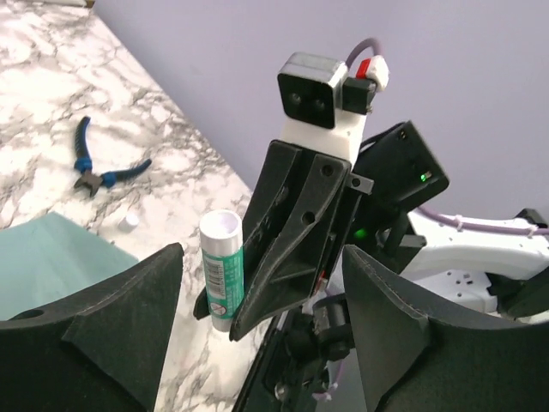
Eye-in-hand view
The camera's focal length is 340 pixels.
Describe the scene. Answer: A black robot gripper on a white arm holds a white tube with a green label beside a marble-patterned table. On the table are a hand tool, a pale teal cloth and a small white piece. Two dark gripper fingers fill the lower part of the view, with a plain grey surface behind.
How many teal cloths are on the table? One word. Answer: One
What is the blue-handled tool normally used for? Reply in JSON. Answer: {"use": "gripping or cutting things such as wire"}
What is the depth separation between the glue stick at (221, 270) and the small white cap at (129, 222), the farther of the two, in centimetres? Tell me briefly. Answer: My estimate is 31.6 centimetres.
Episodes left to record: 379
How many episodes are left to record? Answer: There are 379 episodes left to record.
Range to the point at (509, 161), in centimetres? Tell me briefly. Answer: The camera is 64.5 centimetres from the point at (509, 161).
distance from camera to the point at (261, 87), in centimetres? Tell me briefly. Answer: Estimated at 71.6 centimetres.
